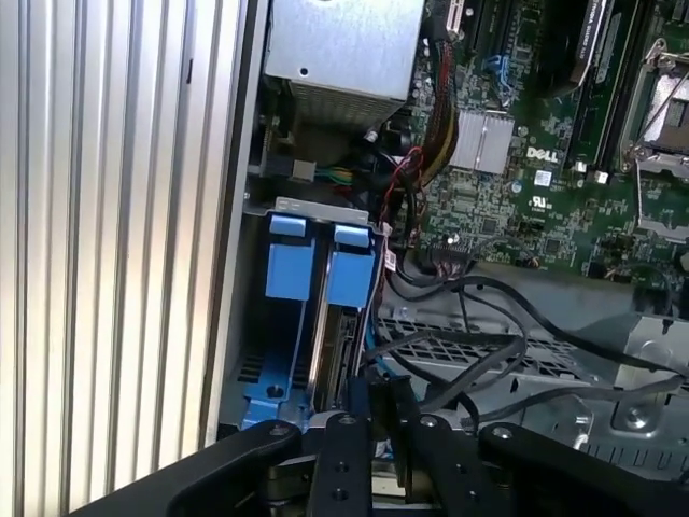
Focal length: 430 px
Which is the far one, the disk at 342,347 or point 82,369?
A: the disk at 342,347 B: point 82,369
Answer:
B
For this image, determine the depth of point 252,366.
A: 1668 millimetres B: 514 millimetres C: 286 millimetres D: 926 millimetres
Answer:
C
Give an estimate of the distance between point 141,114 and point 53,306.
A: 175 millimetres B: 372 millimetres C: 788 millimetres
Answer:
A
